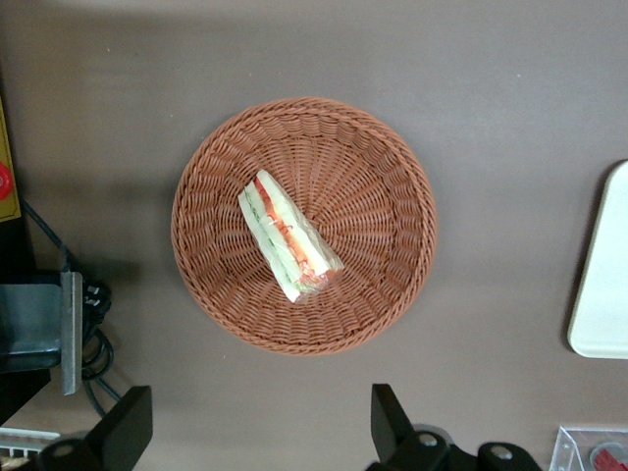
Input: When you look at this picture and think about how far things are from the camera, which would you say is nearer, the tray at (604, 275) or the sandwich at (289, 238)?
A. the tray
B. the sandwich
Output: B
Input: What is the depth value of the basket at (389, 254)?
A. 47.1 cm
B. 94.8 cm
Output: A
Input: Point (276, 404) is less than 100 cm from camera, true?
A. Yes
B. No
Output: A
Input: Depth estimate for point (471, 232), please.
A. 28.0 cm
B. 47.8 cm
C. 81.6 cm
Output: B
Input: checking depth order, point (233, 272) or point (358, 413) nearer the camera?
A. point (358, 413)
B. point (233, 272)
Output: B
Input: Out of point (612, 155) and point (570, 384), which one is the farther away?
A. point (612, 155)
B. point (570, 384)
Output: B
